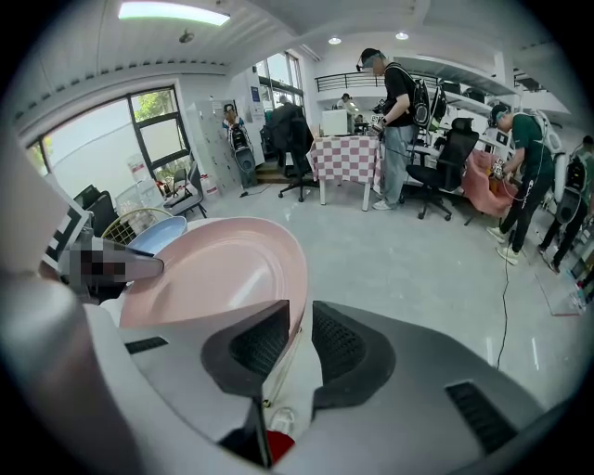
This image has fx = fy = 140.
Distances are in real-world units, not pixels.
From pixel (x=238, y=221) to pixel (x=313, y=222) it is 4 feet.
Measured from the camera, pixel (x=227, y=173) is 9 feet away.
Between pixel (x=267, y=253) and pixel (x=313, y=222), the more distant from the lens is pixel (x=313, y=222).
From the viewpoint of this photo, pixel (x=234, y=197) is 8 feet away.
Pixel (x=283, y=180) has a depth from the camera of 8 feet.
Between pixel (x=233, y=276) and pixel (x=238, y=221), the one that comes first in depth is pixel (x=233, y=276).
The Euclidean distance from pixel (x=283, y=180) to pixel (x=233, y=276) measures 8 feet.
